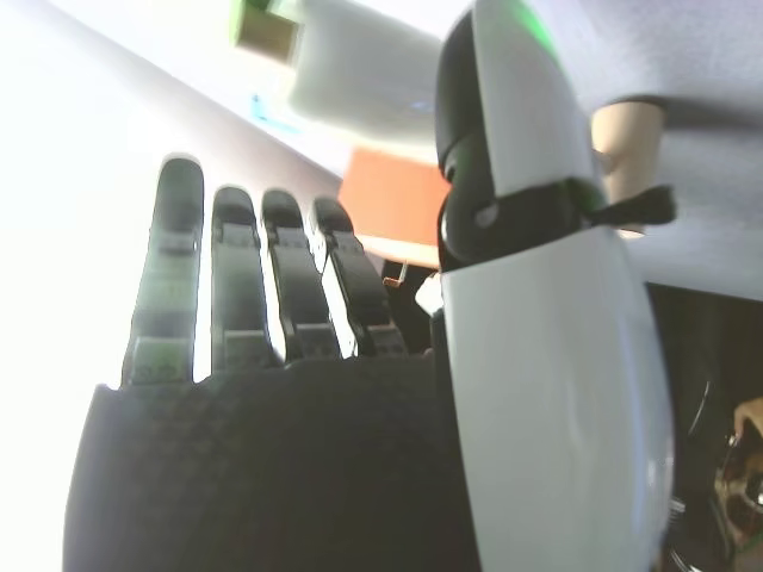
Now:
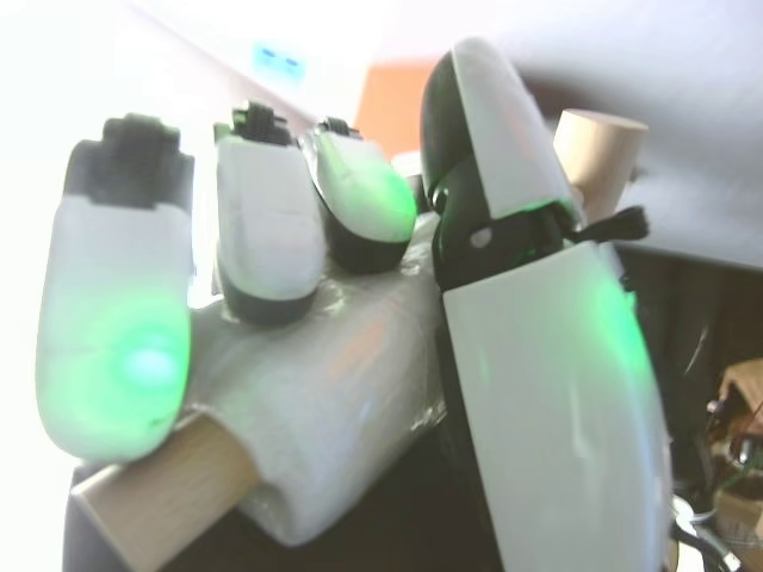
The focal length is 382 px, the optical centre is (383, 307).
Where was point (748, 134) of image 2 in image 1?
[743, 175]
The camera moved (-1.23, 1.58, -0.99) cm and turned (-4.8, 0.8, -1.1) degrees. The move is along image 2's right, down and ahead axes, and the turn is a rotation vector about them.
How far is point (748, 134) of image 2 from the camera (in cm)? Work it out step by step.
Match in image 1: (743, 175)
Lens distortion: too large to triangulate
Depth ≈ 24.2 cm
